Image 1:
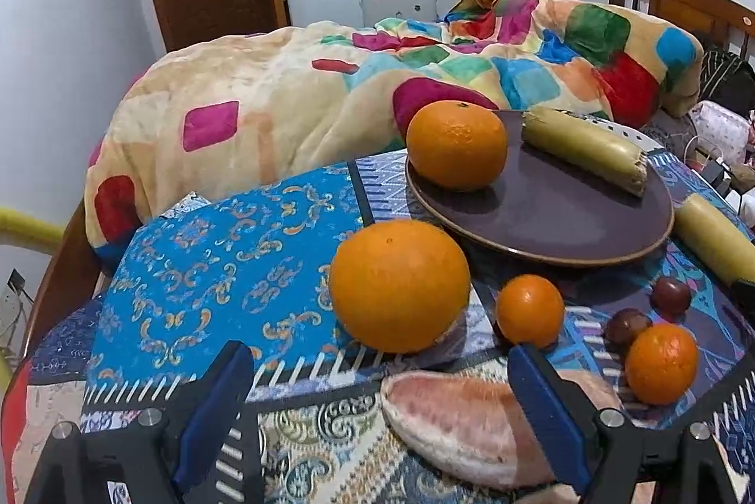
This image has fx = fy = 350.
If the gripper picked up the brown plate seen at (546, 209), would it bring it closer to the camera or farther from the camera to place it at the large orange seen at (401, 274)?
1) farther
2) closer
2) closer
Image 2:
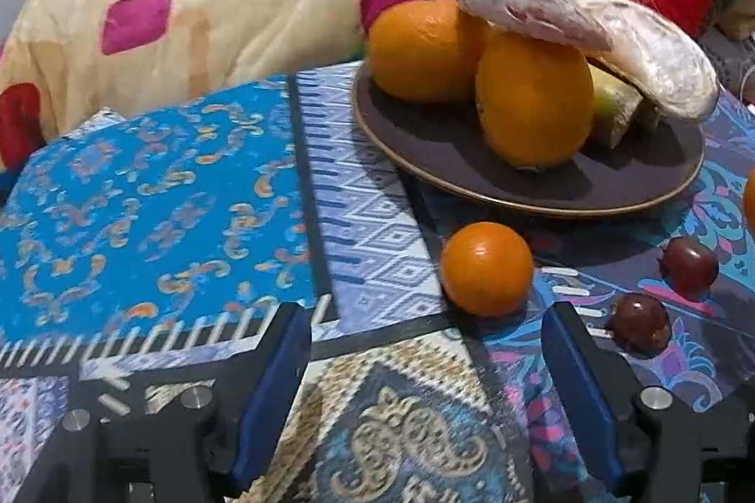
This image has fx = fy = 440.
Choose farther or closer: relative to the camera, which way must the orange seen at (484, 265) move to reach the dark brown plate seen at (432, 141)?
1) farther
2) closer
1) farther
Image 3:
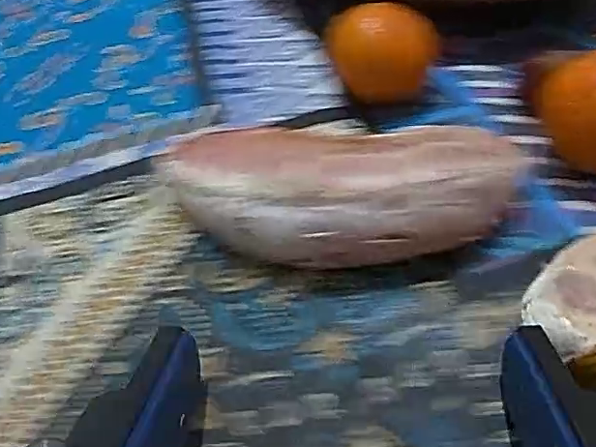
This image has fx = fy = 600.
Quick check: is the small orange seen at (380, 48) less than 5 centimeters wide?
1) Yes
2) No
1) Yes
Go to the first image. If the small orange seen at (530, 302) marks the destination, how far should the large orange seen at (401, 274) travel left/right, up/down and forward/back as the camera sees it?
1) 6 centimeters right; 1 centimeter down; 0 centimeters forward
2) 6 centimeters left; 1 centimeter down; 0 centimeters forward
1) 6 centimeters right; 1 centimeter down; 0 centimeters forward
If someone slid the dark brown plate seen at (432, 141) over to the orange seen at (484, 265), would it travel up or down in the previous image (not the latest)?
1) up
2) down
2) down
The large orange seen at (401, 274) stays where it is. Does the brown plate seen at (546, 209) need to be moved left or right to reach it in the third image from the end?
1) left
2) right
1) left
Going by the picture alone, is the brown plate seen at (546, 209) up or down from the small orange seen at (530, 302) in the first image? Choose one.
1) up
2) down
1) up
